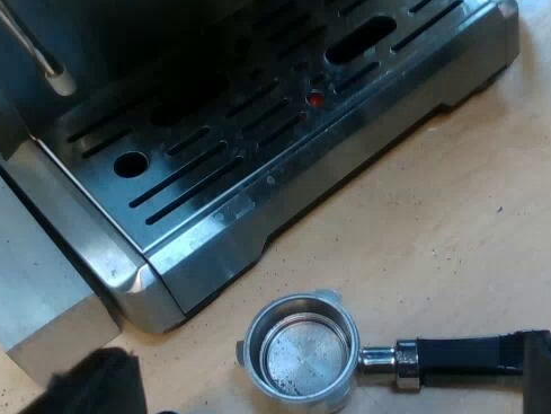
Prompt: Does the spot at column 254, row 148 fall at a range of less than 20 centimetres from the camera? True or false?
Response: False.

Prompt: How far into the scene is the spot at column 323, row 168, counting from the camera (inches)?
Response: 15.9 inches, roughly.

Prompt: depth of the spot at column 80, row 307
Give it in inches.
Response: Somewhere near 14.1 inches.

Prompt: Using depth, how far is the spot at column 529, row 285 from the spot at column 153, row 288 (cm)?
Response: 21.5 centimetres or so.

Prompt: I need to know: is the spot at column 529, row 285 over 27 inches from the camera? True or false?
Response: False.

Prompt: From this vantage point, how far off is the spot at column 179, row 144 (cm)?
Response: The depth is 40.3 centimetres.

